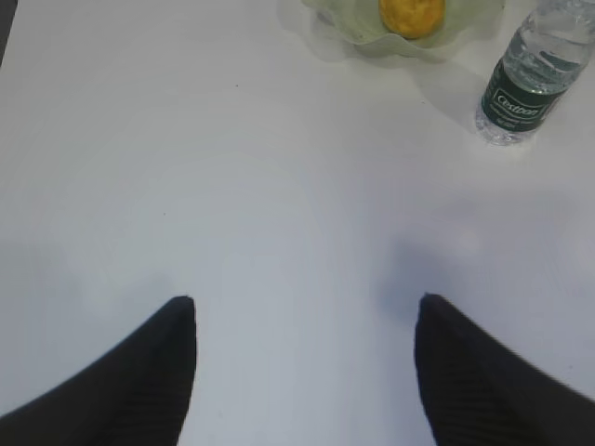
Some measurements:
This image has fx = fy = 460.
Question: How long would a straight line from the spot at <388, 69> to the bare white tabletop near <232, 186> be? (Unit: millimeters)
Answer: 210 millimeters

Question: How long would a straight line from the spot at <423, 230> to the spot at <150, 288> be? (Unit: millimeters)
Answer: 245 millimeters

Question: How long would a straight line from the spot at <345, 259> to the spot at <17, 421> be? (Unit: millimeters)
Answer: 344 millimeters

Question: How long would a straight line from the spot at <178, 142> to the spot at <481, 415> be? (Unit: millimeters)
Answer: 419 millimeters

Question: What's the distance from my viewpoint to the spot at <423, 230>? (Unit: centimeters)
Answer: 41.0 centimeters

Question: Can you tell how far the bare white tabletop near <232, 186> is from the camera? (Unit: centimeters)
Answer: 43.5 centimeters

